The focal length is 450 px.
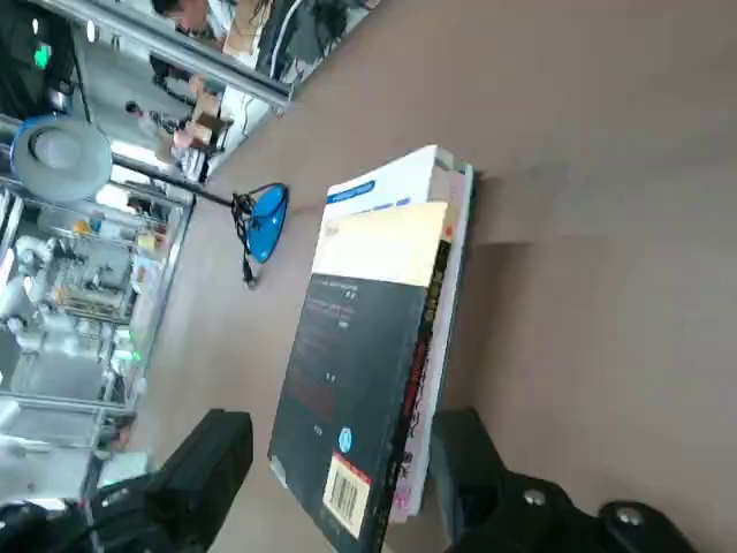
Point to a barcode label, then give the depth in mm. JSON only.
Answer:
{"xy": [347, 494], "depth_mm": 256}

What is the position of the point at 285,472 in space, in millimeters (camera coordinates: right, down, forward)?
(-65, 144, 333)

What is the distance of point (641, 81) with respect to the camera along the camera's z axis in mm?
227

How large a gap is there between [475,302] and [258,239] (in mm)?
538

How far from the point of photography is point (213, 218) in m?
1.396

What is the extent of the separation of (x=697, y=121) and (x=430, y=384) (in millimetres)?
197

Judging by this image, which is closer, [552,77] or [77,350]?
[552,77]

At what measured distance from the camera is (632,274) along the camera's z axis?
0.675 feet

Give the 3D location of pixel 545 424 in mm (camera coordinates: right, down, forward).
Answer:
(88, 73, 225)

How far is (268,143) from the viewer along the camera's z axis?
0.979 m

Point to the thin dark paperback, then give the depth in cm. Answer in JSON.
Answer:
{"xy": [351, 373], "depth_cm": 28.4}

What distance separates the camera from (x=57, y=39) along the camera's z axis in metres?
5.172

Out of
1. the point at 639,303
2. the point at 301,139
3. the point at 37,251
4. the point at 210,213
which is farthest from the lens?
the point at 37,251

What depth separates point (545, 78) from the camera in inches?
11.34

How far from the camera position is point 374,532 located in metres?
0.237

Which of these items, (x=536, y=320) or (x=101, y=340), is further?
(x=101, y=340)

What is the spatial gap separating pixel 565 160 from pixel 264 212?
57.4 centimetres

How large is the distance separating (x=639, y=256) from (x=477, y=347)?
0.356 feet

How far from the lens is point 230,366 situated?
769mm
